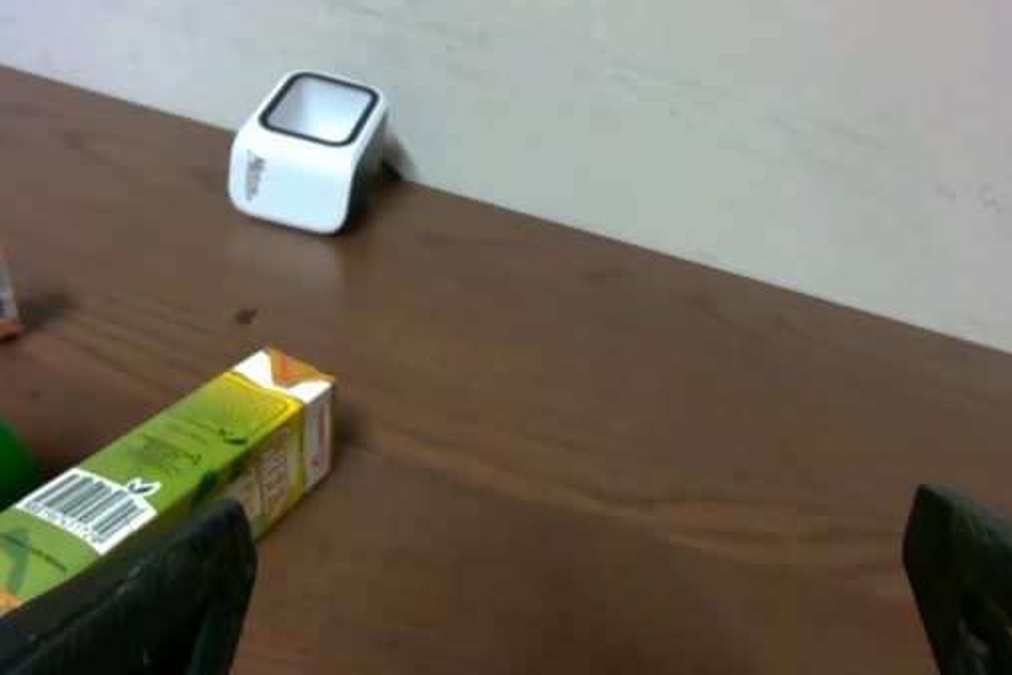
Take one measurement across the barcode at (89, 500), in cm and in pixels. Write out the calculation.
Real size ≈ 1.8 cm
Endpoints: (72, 533), (102, 479)
Size in the image = √((102 − 72)² + (533 − 479)²) = 62 px
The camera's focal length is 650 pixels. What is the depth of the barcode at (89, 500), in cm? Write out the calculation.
Depth = focal length × real size ÷ size in the image = 650 × 1.8 ÷ 62 = 18.9 cm
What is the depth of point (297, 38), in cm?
56.8
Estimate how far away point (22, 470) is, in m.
0.217
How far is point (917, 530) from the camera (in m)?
0.093
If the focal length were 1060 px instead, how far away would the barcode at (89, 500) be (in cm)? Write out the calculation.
Depth = focal length × real size ÷ size in the image = 1060 × 1.8 ÷ 62 = 30.8 cm
